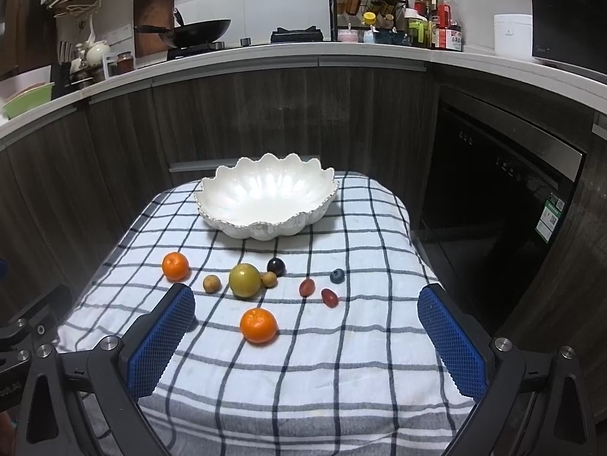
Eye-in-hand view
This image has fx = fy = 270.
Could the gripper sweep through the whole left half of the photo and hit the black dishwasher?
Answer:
no
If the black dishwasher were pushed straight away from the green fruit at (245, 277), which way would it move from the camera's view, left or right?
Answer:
right
